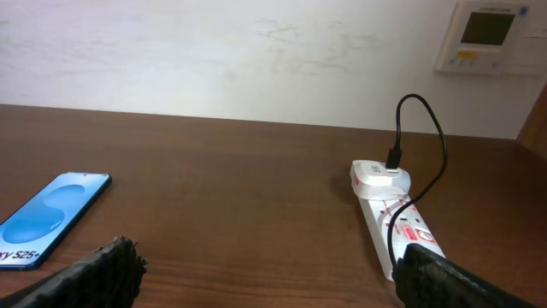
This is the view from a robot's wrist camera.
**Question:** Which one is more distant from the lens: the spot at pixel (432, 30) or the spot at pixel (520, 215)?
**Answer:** spot at pixel (432, 30)

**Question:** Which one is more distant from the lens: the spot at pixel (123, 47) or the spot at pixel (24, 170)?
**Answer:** spot at pixel (123, 47)

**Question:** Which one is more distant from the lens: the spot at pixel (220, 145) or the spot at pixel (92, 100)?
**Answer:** spot at pixel (92, 100)

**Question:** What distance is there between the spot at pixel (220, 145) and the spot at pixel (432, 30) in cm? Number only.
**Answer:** 46.1

